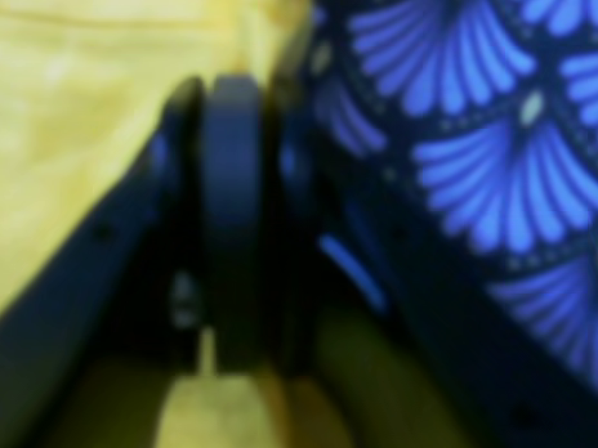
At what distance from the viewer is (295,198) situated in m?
0.092

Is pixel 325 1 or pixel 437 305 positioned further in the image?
pixel 325 1

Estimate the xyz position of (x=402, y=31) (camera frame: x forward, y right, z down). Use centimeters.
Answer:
(12.5, 1.8, -3.4)

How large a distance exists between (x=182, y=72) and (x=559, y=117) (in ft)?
0.210

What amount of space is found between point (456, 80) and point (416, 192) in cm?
2.1

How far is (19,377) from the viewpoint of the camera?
0.207 feet

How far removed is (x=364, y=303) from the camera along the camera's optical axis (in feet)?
0.268

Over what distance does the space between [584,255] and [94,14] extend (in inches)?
3.80

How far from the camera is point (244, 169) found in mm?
92

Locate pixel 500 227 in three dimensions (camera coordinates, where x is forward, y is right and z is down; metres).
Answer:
(0.117, 0.033, 0.000)

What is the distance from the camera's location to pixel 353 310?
0.085 meters

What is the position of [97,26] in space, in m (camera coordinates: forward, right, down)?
(0.130, -0.038, -0.038)

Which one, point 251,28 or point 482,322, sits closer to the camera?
point 482,322

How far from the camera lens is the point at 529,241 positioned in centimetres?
11.6

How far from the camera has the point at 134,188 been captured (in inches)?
3.56

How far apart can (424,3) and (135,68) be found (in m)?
0.053

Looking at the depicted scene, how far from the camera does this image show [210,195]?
91 mm

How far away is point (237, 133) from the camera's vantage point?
94 millimetres
